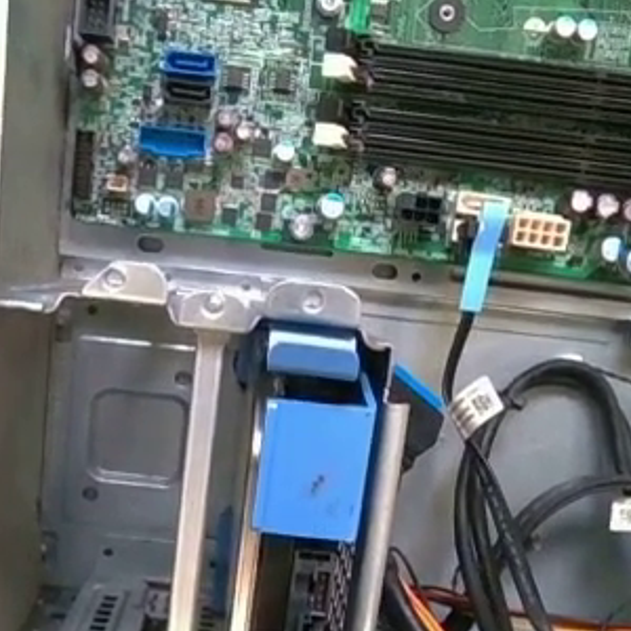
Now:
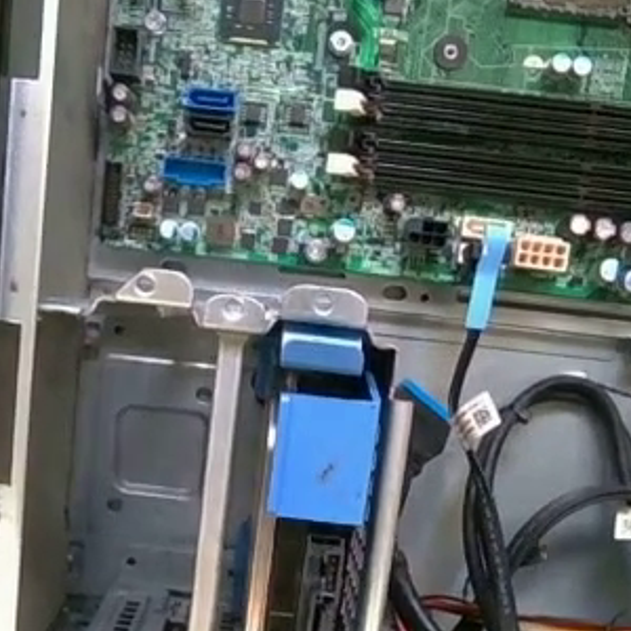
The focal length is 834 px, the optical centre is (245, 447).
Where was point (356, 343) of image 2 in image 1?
[349, 344]
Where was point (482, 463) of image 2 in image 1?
[477, 450]
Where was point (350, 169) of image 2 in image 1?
[338, 140]
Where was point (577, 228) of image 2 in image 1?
[578, 204]
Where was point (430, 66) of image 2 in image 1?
[424, 28]
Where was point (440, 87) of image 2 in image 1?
[435, 51]
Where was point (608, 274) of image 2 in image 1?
[610, 253]
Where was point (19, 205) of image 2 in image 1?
out of view
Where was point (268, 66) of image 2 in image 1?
[251, 27]
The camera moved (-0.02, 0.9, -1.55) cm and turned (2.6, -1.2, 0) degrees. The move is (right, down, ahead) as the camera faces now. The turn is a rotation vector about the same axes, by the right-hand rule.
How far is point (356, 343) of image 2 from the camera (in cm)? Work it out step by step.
Match in image 1: (349, 344)
Lens distortion: small
With the camera's turn undone = (349, 344) rotated by (-2.6, 1.2, 0) degrees = (366, 382)
Disparity in y = 382 - 343 = 39 px
Pixels from centre = 382 - 447 = -65 px
Depth = (focal length * move down - pixels from centre * move ahead) / disparity = (834 * 0.9 - (-65) * (-1.55)) / 39 = (750.6 - 100.75) / 39 = 649.85 / 39 = 16.7 cm
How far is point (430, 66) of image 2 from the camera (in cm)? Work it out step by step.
Match in image 1: (424, 28)
Lens distortion: small
With the camera's turn undone = (424, 28) rotated by (-2.6, 1.2, 0) degrees = (438, 73)
Disparity in x = 438 - 430 = 8 px, too small to triangulate
Estimated depth ≈ 29.3 cm
